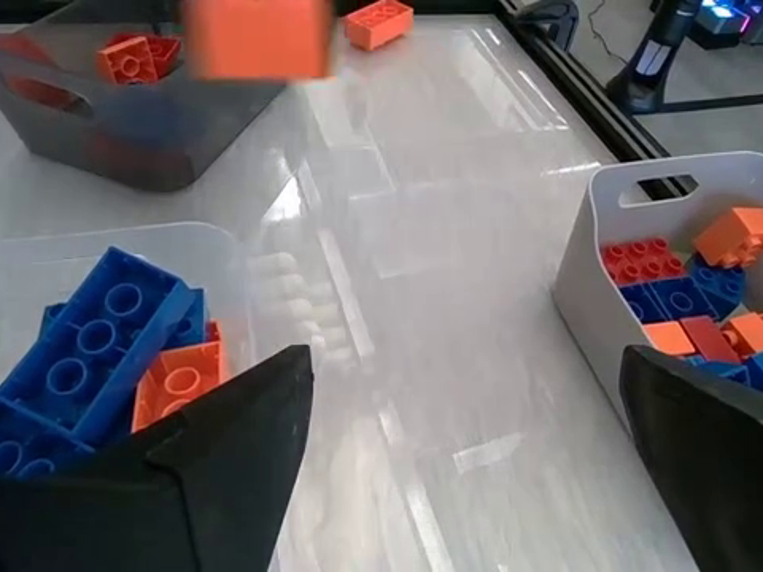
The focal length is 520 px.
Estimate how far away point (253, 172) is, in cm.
36.3
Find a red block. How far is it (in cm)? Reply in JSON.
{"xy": [711, 343], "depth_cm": 26.9}
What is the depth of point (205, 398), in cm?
8.0
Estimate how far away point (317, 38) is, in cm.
15.3
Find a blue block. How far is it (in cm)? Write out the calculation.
Position in the image: (72, 380)
Opposite edges: (46, 418), (155, 267)
Apparent size = sqrt((155 - 46)^2 + (418 - 267)^2) = 186 px
Actual size: about 6.4 cm
Distance = focal length * actual size / apparent size = 520 * 6.4 / 186 = 17.9 cm
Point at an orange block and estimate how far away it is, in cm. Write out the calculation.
Position in the image: (743, 235)
Opposite edges: (721, 215), (754, 258)
Apparent size = sqrt((754 - 721)^2 + (258 - 215)^2) = 54 px
Actual size: about 3.1 cm
Distance = focal length * actual size / apparent size = 520 * 3.1 / 54 = 29.9 cm
